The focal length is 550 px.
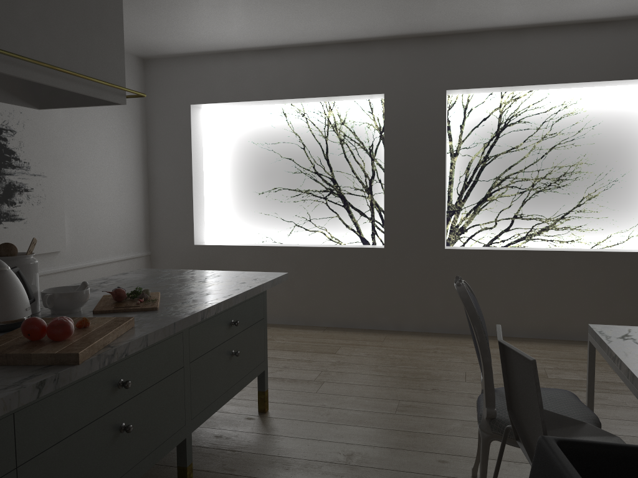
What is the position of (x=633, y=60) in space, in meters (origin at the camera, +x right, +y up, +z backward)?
(2.28, 1.30, -4.00)

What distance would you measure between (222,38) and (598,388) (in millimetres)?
3609

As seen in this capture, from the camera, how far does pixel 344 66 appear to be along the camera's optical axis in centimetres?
455

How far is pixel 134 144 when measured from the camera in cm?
489

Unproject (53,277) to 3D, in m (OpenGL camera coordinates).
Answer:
(-1.90, -0.27, -3.96)

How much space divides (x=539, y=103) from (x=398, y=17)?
1.50 meters

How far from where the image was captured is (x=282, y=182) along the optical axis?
5.20 meters

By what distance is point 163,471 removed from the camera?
89.5 inches

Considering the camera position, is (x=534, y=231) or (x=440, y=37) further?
(x=534, y=231)

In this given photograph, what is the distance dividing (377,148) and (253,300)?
265 cm

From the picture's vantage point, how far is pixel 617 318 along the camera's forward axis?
13.7 feet

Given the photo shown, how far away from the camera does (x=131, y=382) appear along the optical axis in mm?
1664

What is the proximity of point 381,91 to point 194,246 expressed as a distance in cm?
215

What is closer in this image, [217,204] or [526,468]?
[526,468]

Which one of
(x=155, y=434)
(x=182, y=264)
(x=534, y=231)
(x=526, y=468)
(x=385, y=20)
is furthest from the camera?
(x=182, y=264)

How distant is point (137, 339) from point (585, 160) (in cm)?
408

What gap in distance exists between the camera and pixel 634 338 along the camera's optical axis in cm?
207

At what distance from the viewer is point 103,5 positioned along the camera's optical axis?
1988mm

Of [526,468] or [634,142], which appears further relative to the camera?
[634,142]

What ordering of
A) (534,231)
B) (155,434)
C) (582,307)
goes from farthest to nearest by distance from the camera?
(534,231)
(582,307)
(155,434)

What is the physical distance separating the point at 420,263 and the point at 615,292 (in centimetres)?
146

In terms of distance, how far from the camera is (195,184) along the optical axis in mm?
5051

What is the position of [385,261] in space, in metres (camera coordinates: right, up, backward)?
(0.55, -0.18, -4.59)
